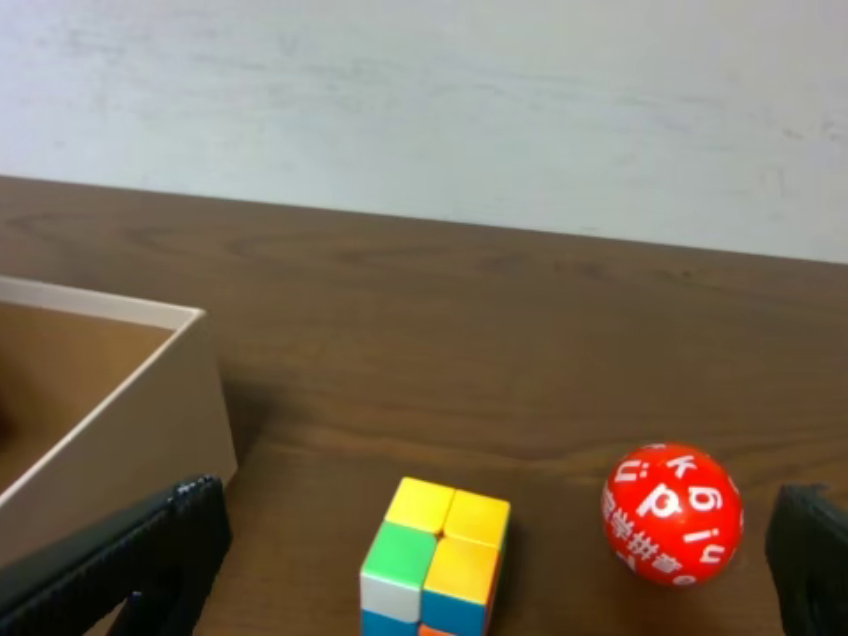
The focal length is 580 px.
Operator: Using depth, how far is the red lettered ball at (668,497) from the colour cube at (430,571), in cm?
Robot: 10.5 centimeters
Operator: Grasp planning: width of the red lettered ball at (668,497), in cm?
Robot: 5.9 centimeters
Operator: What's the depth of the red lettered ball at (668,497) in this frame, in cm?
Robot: 24.4 centimeters
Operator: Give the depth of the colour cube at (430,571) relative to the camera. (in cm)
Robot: 21.2 centimeters
